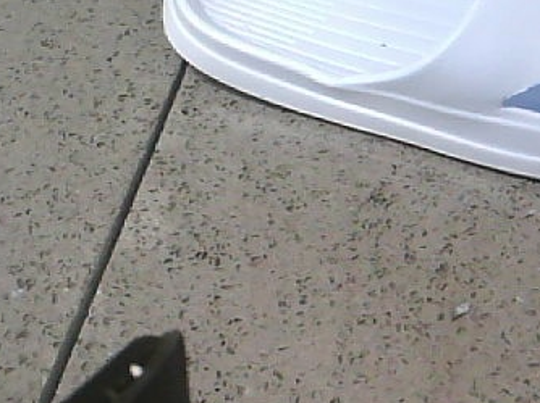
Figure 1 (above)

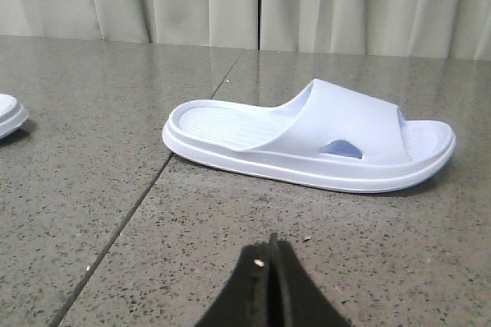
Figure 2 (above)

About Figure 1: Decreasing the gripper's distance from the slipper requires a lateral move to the right.
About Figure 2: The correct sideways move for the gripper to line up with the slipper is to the right.
